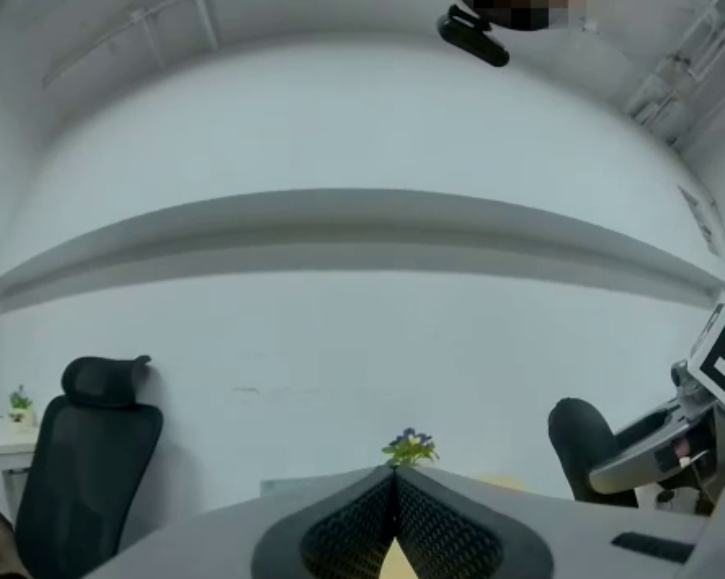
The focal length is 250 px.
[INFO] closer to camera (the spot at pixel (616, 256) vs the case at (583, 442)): The case at (583, 442).
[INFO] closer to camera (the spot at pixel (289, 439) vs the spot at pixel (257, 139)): The spot at pixel (289, 439).
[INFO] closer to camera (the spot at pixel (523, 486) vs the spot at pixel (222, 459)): The spot at pixel (523, 486).
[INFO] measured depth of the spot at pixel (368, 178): 0.654 m.
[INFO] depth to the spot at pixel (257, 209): 0.703 m.
